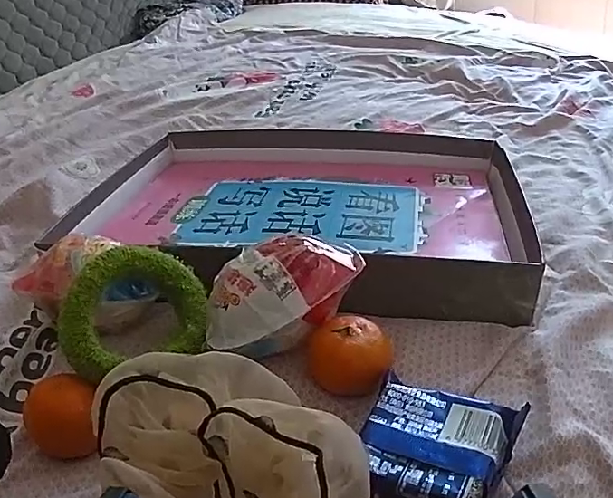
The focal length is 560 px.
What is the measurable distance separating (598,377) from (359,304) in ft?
0.431

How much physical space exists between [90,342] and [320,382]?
10.5cm

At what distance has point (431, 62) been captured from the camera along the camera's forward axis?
81.3 cm

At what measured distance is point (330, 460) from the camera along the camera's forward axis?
155mm

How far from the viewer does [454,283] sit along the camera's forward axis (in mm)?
284

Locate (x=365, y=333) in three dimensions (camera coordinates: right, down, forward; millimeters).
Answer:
(26, 37, 241)

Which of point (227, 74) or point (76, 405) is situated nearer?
point (76, 405)

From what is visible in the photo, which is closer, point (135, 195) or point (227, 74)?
point (135, 195)

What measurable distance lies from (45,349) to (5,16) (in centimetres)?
97.4

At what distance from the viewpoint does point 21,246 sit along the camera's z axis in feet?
1.329

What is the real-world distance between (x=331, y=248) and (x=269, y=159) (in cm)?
26.2

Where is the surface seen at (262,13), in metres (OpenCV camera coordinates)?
(-0.141, -0.741, 1.626)

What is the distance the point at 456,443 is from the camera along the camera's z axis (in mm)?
188

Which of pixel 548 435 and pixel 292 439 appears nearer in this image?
pixel 292 439

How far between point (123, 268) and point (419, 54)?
2.494 feet

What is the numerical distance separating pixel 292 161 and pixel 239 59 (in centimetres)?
46.0

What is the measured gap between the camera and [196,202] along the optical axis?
0.438 meters

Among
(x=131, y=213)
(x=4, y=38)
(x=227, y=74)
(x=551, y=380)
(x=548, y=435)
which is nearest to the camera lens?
(x=548, y=435)

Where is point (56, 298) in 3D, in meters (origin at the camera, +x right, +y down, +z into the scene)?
(-0.128, 0.021, 0.265)

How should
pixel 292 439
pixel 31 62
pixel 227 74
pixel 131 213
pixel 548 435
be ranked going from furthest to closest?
pixel 31 62 → pixel 227 74 → pixel 131 213 → pixel 548 435 → pixel 292 439

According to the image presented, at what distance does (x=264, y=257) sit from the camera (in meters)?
0.252

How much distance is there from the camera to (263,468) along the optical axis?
0.167 m

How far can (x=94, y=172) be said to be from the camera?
497 mm
